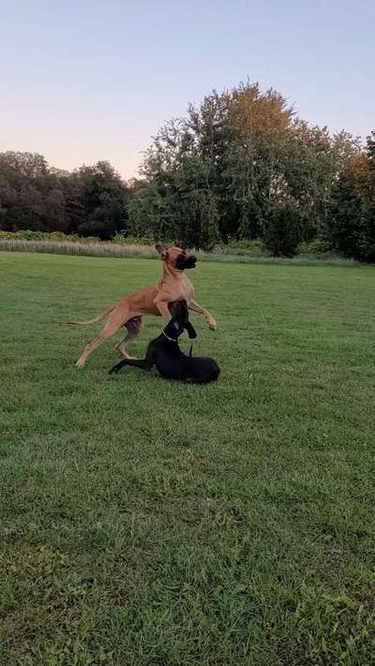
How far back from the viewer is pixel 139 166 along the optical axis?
136ft

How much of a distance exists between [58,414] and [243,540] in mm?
1912

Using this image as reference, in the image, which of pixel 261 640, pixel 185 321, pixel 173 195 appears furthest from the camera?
pixel 173 195

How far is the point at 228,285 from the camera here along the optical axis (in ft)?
46.2

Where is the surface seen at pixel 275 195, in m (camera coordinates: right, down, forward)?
(7.38, -11.60, 39.28)

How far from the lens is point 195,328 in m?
7.55

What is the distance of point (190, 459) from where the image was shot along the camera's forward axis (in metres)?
2.82

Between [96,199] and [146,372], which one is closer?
[146,372]

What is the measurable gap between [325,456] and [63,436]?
1695 mm

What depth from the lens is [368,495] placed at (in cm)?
246

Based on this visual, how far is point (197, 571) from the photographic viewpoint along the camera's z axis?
1852mm

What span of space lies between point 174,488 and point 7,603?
1011 mm

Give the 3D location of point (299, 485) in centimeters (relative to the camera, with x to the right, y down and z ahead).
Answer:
(61, 83, 252)

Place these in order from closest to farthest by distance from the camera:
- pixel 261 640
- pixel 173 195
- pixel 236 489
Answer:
pixel 261 640 < pixel 236 489 < pixel 173 195

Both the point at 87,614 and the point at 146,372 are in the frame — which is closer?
the point at 87,614

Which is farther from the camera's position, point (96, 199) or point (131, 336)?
point (96, 199)

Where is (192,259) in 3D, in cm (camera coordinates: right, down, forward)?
(5, -69, 438)

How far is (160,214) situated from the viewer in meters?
38.5

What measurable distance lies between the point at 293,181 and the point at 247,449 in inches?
1522

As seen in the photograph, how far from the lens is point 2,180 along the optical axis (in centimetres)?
5809

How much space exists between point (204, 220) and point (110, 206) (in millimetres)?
25727

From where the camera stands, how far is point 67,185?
6325 centimetres

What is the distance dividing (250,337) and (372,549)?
4861 mm
